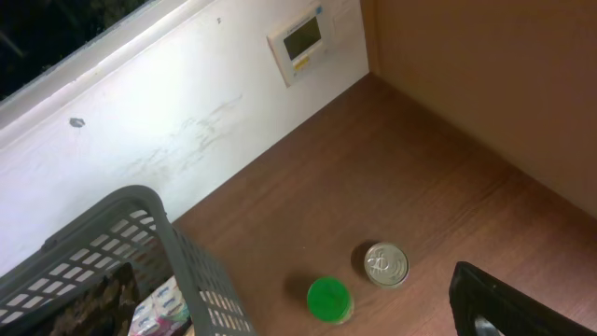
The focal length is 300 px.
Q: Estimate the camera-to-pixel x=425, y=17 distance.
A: 0.536 meters
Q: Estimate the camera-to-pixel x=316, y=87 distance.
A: 0.721 meters
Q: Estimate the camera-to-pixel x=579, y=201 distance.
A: 0.508 meters
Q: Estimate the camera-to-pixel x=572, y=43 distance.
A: 0.374 meters
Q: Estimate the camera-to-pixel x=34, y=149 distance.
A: 0.458 meters
